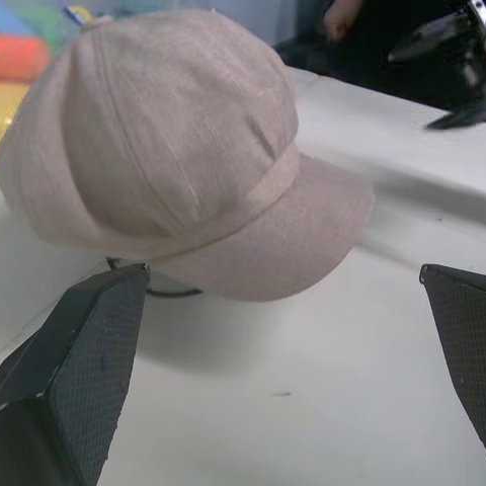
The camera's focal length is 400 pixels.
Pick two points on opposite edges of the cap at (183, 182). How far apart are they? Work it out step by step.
True span ≈ 13.3 cm
Endpoints: (156, 269), (234, 23)
Apparent span = √((234 - 156)² + (269 - 23)²) = 258 px
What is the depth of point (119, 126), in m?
0.175
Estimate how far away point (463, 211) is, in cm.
46.1
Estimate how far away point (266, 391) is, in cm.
27.1
